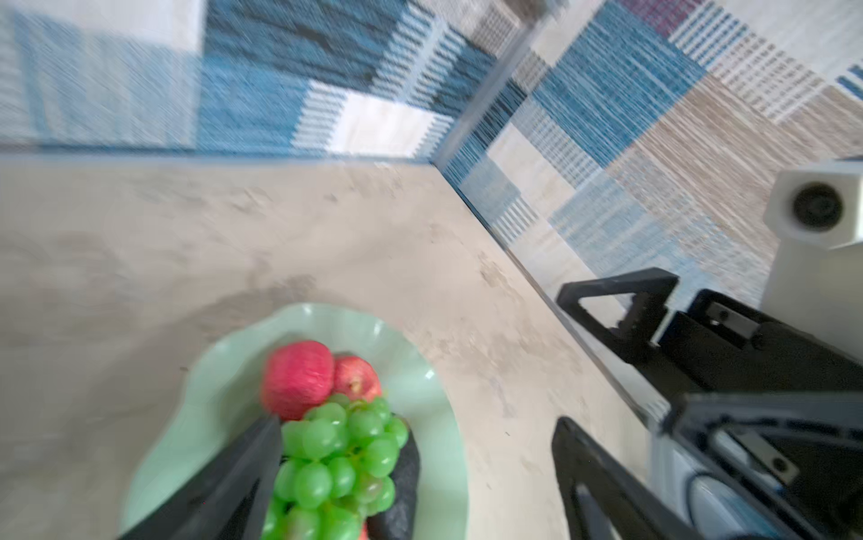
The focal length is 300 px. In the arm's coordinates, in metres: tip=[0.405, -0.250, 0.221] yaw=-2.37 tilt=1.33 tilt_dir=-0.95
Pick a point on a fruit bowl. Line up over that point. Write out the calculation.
Fruit bowl: pixel (220, 406)
Going straight down, the gripper lands at: (309, 504)
Offset right in the picture: about -0.057 m
Offset up in the picture: about 0.062 m
Picture right, in the arm's axes = (cos(yaw), sin(yaw)) = (cos(-2.37), sin(-2.37)) = (-0.717, -0.697)
Picture up, in the arm's axes = (-sin(yaw), cos(yaw)) = (0.697, -0.717)
Move = offset right * picture right + offset up * picture up = -0.057 * (-0.717, -0.697) + 0.062 * (0.697, -0.717) = (0.084, -0.005) m
Target = tip + move = (0.405, -0.250) + (0.084, -0.005) = (0.489, -0.255) m
Distance to move = sqrt(0.084^2 + (-0.005)^2) = 0.084 m
Lined up already (within 0.02 m)? 0.084 >= 0.02, so no
